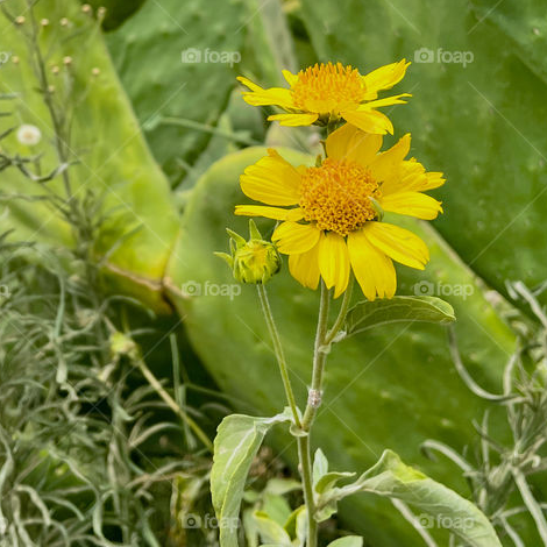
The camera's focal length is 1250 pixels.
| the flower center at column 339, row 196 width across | 0.7 in |
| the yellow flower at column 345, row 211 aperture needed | 1.8 in |
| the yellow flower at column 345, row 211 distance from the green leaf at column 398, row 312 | 1.2 in |
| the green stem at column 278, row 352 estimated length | 1.4 in |
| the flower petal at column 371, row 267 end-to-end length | 0.7 in |
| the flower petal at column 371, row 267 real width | 0.4 in |
